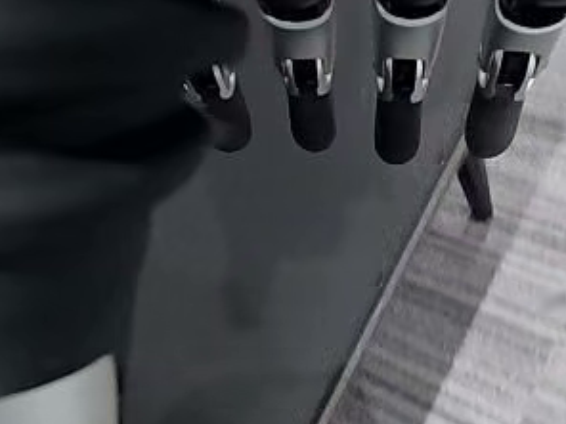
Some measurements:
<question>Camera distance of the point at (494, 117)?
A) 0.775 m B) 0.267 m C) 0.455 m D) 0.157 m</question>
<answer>D)</answer>
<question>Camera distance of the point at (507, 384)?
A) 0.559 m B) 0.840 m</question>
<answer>A)</answer>
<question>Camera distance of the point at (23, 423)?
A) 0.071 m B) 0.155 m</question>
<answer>A)</answer>
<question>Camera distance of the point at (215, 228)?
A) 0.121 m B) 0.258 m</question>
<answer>B)</answer>
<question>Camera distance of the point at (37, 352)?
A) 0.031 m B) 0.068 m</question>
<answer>B)</answer>
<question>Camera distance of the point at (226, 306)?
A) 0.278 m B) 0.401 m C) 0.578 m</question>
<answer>A)</answer>
